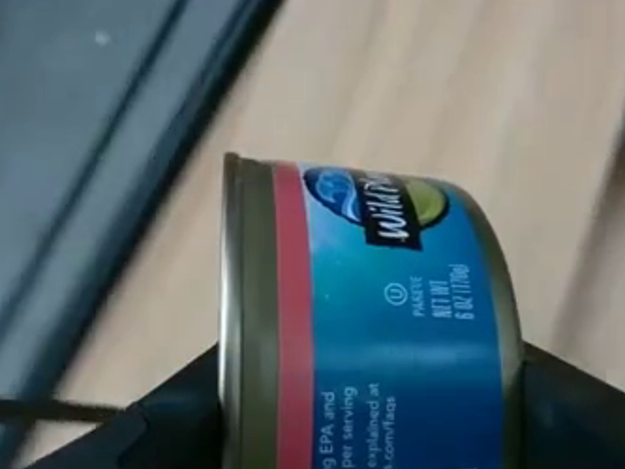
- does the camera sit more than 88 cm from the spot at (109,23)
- yes
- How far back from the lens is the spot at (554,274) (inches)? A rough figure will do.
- around 10 in
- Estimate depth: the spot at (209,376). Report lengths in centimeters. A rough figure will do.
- around 9 cm
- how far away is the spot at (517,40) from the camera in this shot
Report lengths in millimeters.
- around 288 mm
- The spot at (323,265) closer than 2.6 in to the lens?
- no
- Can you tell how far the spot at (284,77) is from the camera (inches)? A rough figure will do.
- around 14 in
